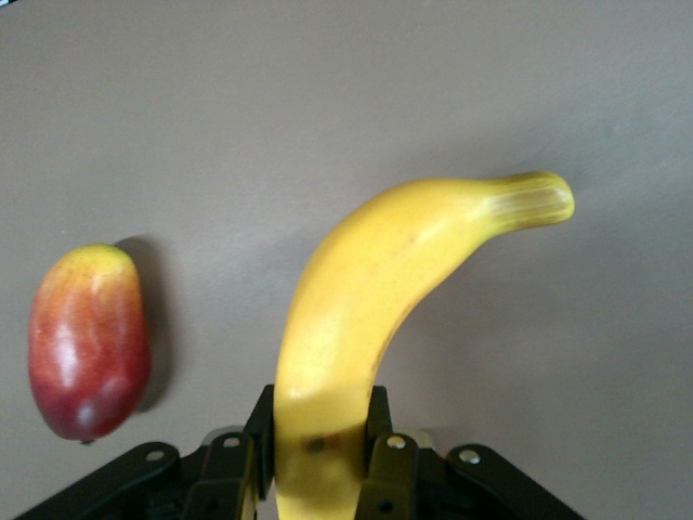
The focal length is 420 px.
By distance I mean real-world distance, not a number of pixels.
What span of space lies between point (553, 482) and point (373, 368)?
20.5 cm

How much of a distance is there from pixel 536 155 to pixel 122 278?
250 mm

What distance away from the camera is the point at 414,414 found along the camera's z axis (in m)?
0.27

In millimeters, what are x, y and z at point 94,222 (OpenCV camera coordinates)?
(-170, -28, 277)

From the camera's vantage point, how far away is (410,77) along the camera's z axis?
244 mm

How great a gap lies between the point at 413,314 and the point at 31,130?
27.8cm

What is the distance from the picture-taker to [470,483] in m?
0.10

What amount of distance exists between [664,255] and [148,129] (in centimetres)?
32.0

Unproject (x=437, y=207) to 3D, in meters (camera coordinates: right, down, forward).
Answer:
(0.026, -0.017, 0.125)

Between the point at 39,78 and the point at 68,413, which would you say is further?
the point at 39,78

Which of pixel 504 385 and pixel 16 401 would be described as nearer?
pixel 504 385

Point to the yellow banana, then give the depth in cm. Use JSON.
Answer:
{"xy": [368, 293], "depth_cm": 12.2}

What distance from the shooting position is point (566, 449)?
256mm

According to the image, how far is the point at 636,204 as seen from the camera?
0.24 metres

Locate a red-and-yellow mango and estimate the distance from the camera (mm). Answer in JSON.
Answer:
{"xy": [88, 342], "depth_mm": 232}

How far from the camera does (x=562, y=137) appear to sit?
238 millimetres

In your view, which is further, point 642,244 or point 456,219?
point 642,244

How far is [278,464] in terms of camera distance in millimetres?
130

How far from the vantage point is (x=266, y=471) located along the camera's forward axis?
130mm
